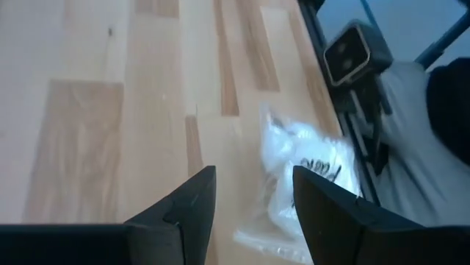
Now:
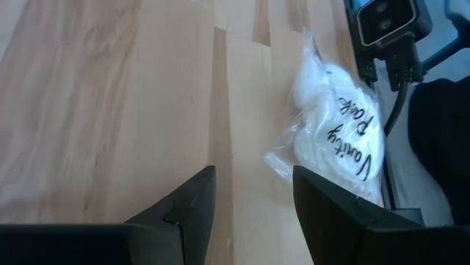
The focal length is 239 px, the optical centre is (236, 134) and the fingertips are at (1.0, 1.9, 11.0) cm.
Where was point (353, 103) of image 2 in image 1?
[316, 160]
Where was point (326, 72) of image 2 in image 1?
[289, 134]
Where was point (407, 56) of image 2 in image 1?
[374, 91]
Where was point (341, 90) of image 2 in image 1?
[303, 150]
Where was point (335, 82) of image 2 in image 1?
[298, 144]
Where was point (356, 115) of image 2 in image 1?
[322, 170]
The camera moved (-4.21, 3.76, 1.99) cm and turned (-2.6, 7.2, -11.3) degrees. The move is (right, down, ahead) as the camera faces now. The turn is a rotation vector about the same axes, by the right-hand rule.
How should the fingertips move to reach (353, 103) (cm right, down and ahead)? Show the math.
Match in image 1: (316, 160)
Lens distortion: small
With the camera's turn undone = (316, 160) rotated by (2.6, -7.2, 11.3) degrees = (278, 160)
Disparity in x = 278 - 353 = -75 px
Pixels from centre = 278 - 236 = 42 px
Depth = (focal length × move right - pixels from centre × move ahead) / disparity = (239 × (-4.21) - 42 × 1.99) / (-75) = (-1006.19 - 83.58) / (-75) = -1089.77 / (-75) = 14.5 cm
Right of the camera = (x - centre x) × depth / focal length = (353 - 236) × 14.5 / 239 = 7.1 cm
Down from the camera = (y - centre y) × depth / focal length = (103 - 134) × 14.5 / 239 = -1.9 cm
Offset = (right, down, depth) - fingertips = (7.1, -1.9, 14.5) - (1.0, 1.9, 11.0) = (6.1, -3.8, 3.5) cm
Would the fingertips close on that exact spot? no
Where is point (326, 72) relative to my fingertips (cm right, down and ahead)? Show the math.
Match in image 1: (289, 134)
Lens distortion: small
With the camera's turn undone = (289, 134) rotated by (2.6, -7.2, 11.3) degrees = (258, 131)
Disparity in x = 258 - 326 = -68 px
Pixels from centre = 258 - 236 = 22 px
Depth = (focal length × move right - pixels from centre × move ahead) / disparity = (239 × (-4.21) - 22 × 1.99) / (-68) = (-1006.19 - 43.78) / (-68) = -1049.97 / (-68) = 15.4 cm
Right of the camera = (x - centre x) × depth / focal length = (326 - 236) × 15.4 / 239 = 5.8 cm
Down from the camera = (y - centre y) × depth / focal length = (72 - 134) × 15.4 / 239 = -4.0 cm
Offset = (right, down, depth) - fingertips = (5.8, -4.0, 15.4) - (1.0, 1.9, 11.0) = (4.8, -5.9, 4.4) cm
Would the fingertips close on that exact spot? no
